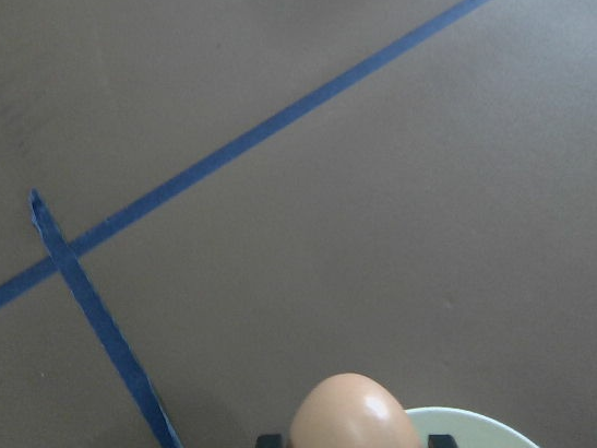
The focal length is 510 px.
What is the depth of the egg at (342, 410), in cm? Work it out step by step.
Actual size ~ 3.4 cm
Edges: (297, 410), (404, 410)
Size in pixels = 404 - 297 = 107 px
Depth = focal length * actual size / size in pixels = 510 * 3.4 / 107 = 16.2 cm
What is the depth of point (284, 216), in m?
0.27
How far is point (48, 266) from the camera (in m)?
0.25
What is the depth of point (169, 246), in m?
0.26
